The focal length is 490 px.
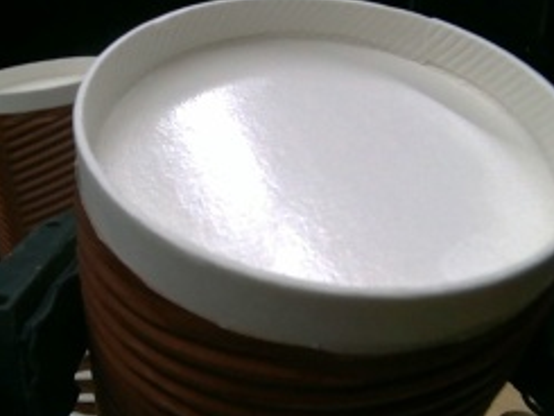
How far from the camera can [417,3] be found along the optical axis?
1.996 metres

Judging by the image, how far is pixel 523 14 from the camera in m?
1.674

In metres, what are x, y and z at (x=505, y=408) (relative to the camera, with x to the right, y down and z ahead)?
(0.212, 0.186, 0.476)

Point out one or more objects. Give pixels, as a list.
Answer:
- held cup (326, 267)

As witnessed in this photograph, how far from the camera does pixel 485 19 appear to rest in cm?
178.1

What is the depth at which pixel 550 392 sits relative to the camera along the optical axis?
0.259ft

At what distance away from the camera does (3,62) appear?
1139 mm

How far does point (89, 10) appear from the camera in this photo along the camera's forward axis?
1272 mm

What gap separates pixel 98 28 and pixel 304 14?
1.387m

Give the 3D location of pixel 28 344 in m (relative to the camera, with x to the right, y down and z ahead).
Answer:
(-0.034, 0.018, 0.064)

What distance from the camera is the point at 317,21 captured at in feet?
0.316

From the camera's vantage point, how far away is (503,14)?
1.728m
